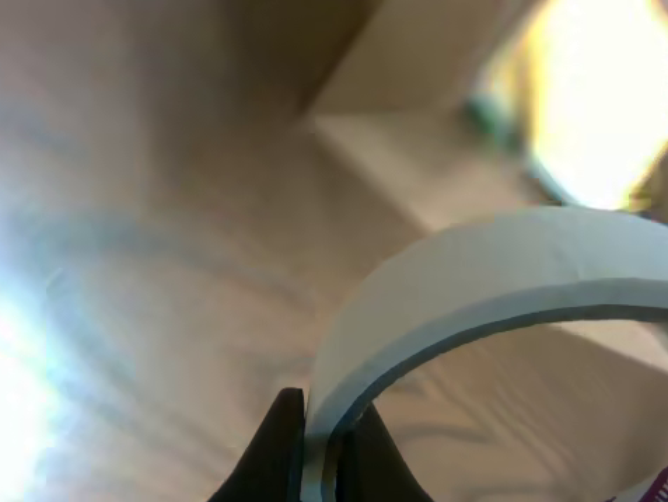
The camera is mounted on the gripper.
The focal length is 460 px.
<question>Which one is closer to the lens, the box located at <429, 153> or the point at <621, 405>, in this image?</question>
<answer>the box located at <429, 153></answer>
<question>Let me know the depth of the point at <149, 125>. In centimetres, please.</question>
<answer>17 centimetres</answer>
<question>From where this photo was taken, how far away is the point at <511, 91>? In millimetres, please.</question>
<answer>247 millimetres</answer>
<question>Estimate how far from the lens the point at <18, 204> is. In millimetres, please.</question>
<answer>160 millimetres</answer>
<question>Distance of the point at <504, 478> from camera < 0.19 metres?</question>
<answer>no</answer>
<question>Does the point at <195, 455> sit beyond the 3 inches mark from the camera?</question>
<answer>yes</answer>
